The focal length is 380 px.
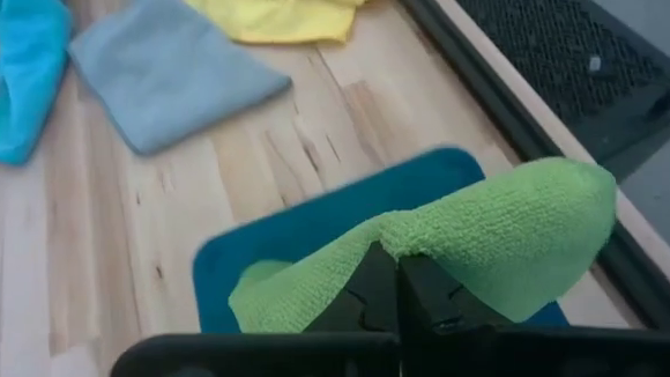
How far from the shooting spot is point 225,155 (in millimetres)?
349

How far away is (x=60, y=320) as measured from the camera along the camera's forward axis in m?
0.315

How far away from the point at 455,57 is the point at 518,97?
0.066 meters

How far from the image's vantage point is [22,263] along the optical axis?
0.349 meters

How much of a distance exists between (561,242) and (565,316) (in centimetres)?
14.7

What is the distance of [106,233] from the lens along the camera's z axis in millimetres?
342

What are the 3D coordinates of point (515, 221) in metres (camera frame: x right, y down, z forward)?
(0.053, 0.010, 0.107)

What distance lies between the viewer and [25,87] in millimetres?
418

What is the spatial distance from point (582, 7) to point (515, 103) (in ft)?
1.762

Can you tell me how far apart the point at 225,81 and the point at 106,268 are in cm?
19.8

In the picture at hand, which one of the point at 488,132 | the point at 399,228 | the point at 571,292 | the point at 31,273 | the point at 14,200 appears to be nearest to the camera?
the point at 399,228

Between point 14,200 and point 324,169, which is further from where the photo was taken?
point 14,200

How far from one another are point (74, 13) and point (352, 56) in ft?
1.299

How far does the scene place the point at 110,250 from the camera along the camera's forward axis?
33.4 cm

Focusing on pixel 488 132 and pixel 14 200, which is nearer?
pixel 488 132

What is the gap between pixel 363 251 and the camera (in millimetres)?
111

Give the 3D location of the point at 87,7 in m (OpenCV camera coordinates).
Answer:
(-0.324, -0.237, 0.502)

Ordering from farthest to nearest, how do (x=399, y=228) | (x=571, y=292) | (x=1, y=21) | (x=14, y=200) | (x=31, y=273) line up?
(x=1, y=21), (x=14, y=200), (x=31, y=273), (x=571, y=292), (x=399, y=228)

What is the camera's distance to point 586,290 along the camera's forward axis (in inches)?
9.20

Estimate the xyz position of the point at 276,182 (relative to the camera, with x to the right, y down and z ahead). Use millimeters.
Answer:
(-50, -5, 325)

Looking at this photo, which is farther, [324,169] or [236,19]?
[236,19]

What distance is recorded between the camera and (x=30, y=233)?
0.362m

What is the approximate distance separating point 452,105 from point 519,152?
2.72 inches
